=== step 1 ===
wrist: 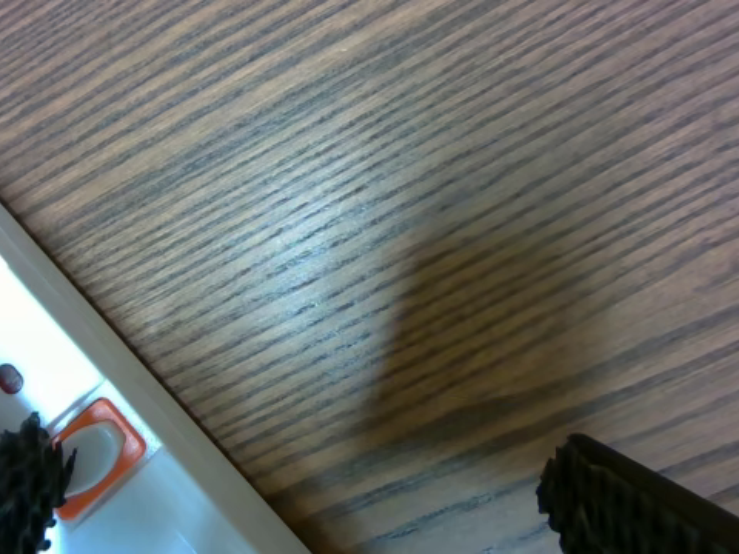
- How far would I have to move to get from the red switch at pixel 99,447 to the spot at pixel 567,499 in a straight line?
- Around 4 in.
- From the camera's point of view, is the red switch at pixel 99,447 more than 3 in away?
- Yes.
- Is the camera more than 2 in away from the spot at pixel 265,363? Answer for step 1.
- Yes.
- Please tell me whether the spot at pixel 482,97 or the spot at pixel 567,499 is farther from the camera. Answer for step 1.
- The spot at pixel 482,97.
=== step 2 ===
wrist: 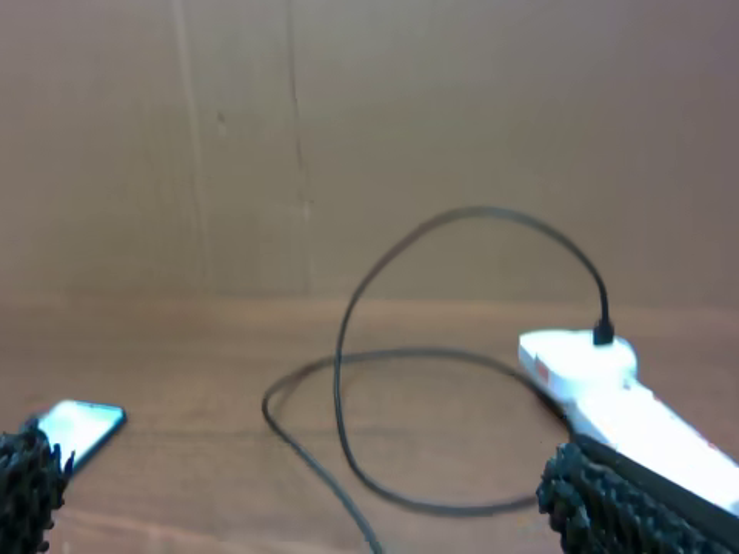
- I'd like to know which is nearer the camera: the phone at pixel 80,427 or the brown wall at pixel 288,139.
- The phone.
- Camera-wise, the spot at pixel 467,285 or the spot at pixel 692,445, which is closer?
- The spot at pixel 692,445.
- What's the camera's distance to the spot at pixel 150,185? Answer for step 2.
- Around 25 in.
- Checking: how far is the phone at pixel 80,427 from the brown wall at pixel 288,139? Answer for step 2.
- Around 15 in.
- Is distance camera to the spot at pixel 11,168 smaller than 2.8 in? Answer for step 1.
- No.
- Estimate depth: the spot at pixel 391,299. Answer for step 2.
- Around 26 in.
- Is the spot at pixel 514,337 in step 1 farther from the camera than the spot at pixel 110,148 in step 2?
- No.
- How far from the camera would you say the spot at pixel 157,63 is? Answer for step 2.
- Around 23 in.
